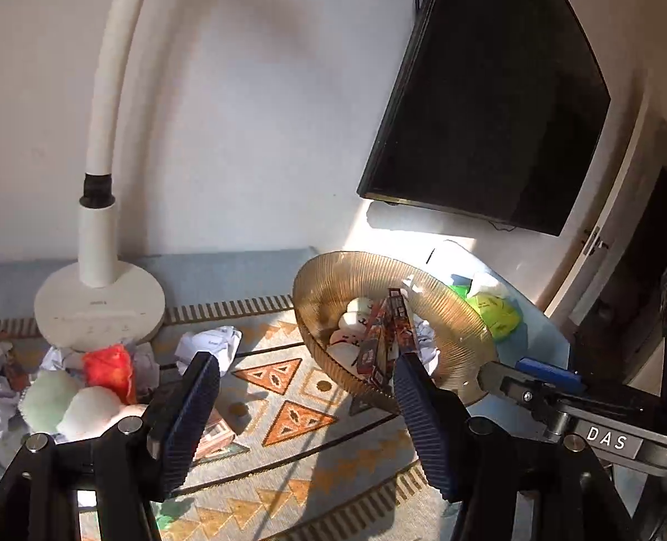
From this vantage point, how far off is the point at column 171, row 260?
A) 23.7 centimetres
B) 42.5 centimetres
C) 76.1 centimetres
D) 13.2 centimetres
B)
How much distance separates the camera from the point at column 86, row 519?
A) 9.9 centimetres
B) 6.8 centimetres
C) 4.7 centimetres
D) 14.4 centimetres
D)
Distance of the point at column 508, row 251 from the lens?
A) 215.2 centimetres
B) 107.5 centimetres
B)
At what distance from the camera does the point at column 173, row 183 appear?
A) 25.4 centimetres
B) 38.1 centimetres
B)
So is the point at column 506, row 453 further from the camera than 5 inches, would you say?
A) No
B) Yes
A)
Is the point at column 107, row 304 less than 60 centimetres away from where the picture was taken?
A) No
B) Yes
B)
